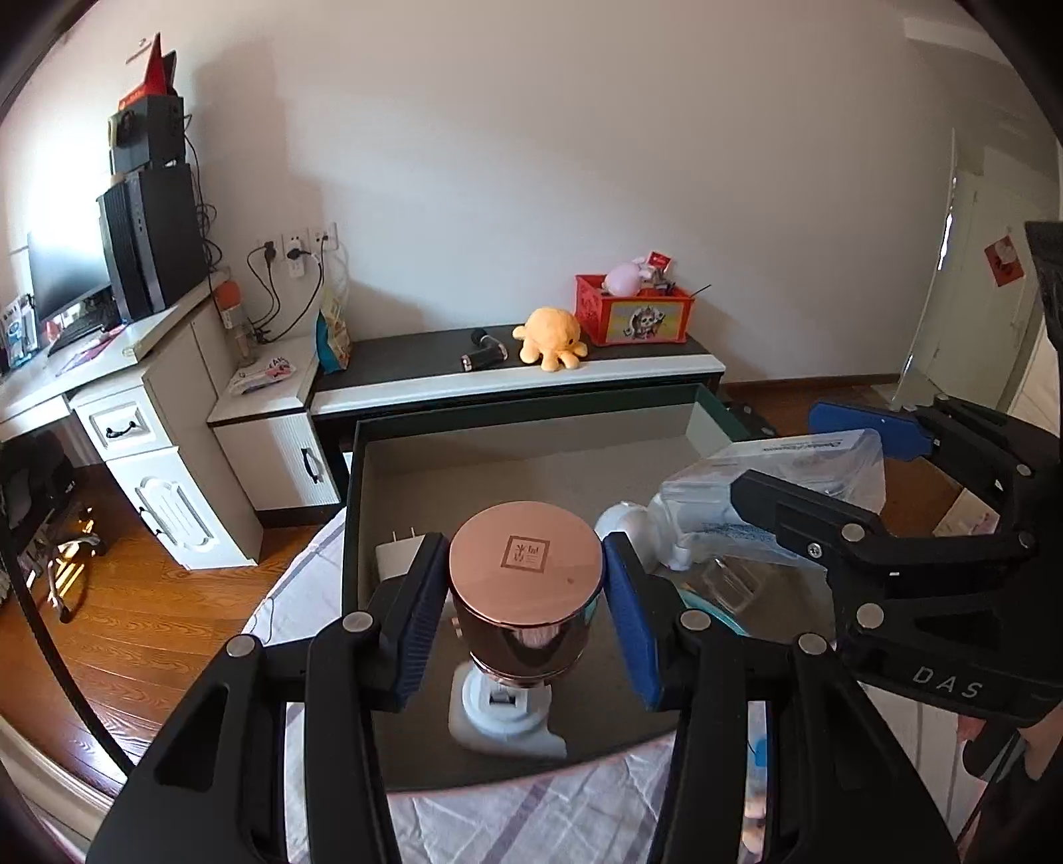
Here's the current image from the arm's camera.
(1) In the picture, would the open box at (532, 416) be moved right or left to get to the flosser box at (764, 456)?
Solution: Right
(2) To bring the flosser box at (764, 456) to the rose-gold metal canister, should the robot move it toward the left or the right side of the image?
Solution: Left
(3) Going by the picture alone, is the open box at (532, 416) up or down from the white plug adapter? One word.
Solution: Up
(4) Look at the white plug adapter: is the flosser box at (764, 456) to its left or its right in the photo?
Solution: Right
(5) To get the rose-gold metal canister to the yellow plush, which way does it have to go in the frame: down or up?
Solution: Up
(6) Benchmarked against the white plug adapter, is the rose-gold metal canister farther or closer from the viewer's standpoint?
Solution: Closer
(7) Is the yellow plush narrow enough for the robot's fingers, which open to 24 centimetres?
Solution: Yes
(8) versus the flosser box at (764, 456), is the open box at (532, 416) farther or closer in camera depth?
Solution: Farther
